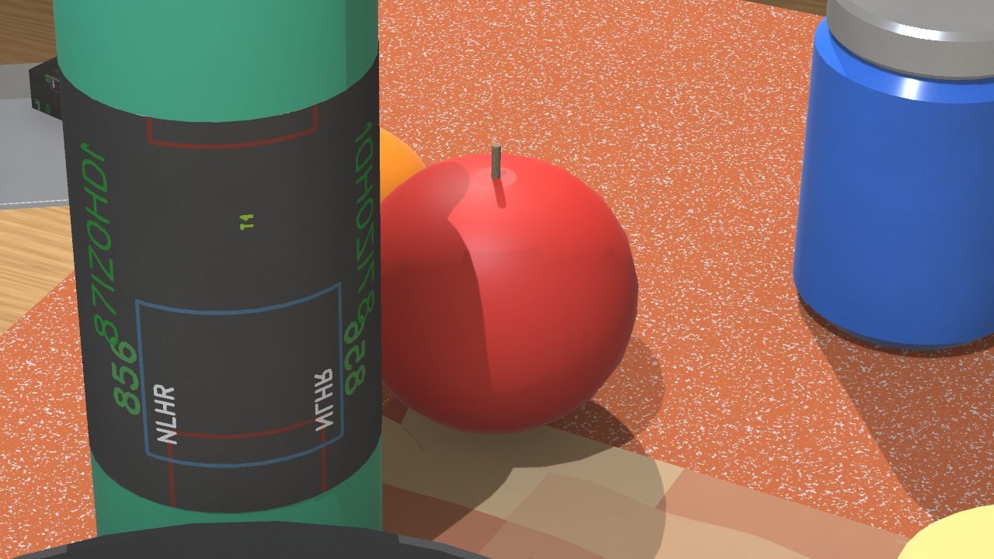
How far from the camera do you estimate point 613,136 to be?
88.9 centimetres

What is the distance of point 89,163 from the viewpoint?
596 mm

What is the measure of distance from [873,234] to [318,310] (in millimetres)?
210

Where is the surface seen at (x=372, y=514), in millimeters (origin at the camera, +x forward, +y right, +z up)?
(667, -32, -61)

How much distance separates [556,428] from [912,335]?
0.375ft

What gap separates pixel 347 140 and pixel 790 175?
11.88 inches

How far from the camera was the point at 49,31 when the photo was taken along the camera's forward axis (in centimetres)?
240.3

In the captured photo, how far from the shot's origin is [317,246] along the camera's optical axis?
0.604 metres

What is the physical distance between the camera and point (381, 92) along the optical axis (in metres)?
0.913

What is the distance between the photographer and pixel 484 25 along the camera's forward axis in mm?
960

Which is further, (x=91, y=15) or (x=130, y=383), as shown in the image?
(x=130, y=383)

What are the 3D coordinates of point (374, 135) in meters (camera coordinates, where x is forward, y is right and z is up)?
(0.612, -0.029, 0.034)

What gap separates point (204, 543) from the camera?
620 millimetres

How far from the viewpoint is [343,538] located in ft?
2.034

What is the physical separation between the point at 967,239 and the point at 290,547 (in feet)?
0.791

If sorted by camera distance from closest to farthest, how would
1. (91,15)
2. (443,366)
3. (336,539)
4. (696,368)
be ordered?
(91,15) → (336,539) → (443,366) → (696,368)

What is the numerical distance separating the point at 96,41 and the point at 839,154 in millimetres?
260

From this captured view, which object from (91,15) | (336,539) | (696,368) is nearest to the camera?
(91,15)

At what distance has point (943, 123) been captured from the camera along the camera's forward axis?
2.393 feet

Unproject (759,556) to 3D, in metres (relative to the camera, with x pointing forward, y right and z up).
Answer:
(0.688, 0.071, -0.074)

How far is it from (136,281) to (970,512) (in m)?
0.204

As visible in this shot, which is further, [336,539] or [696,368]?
[696,368]

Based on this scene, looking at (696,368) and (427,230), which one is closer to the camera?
(427,230)
